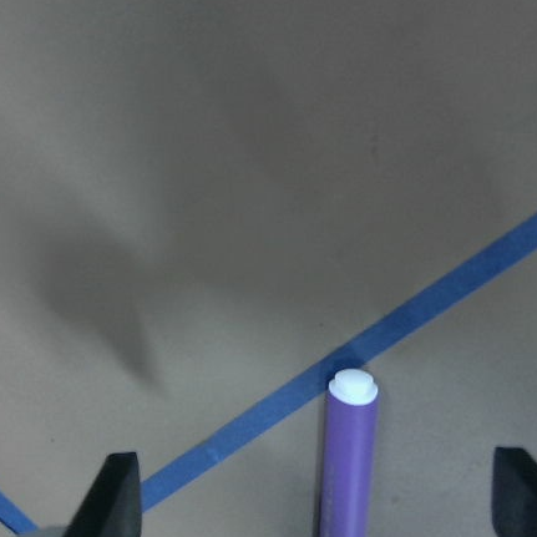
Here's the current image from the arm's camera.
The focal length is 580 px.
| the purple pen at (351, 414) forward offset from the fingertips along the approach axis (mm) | 16 |
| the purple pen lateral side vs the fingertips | right |
